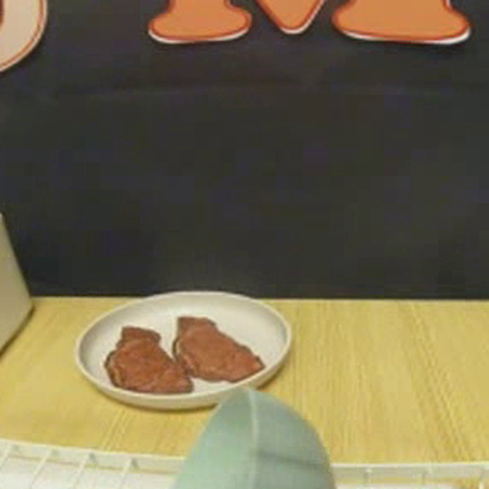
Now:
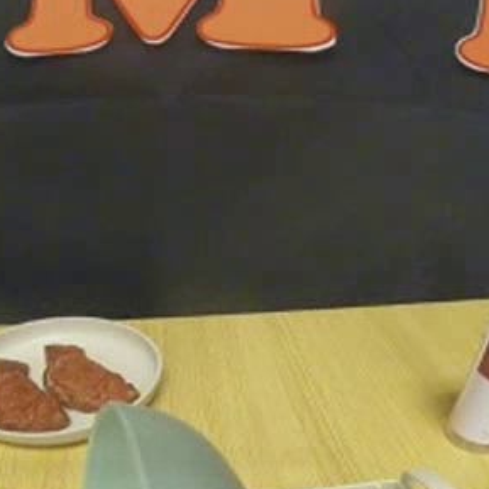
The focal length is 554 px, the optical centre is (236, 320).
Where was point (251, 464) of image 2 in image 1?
[364, 439]
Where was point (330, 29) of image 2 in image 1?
[463, 22]
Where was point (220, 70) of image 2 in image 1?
[357, 60]
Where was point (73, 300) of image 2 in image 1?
[209, 277]
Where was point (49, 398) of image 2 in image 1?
[176, 365]
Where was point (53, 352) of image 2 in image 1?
[185, 323]
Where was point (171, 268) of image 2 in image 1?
[309, 252]
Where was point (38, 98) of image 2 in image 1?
[180, 83]
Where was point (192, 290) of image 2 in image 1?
[328, 275]
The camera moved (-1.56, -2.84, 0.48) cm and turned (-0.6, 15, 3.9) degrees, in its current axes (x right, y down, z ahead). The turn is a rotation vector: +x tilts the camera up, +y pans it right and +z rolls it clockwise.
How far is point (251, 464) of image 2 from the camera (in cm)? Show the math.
In image 1: (364, 439)
Lens distortion: too large to triangulate
Depth by eye ≈ 40.4 cm
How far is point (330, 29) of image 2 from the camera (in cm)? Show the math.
In image 1: (463, 22)
Lens distortion: too large to triangulate
Depth by eye ≈ 49.9 cm
